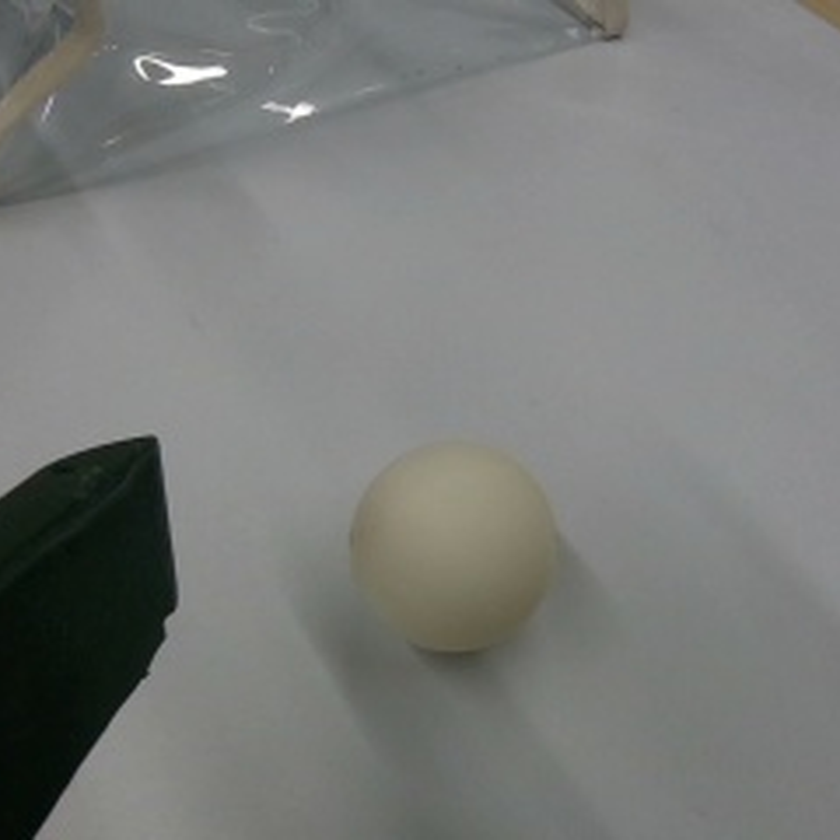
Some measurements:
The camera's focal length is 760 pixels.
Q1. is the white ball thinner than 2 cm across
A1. no

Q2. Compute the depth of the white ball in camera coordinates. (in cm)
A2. 13.0 cm

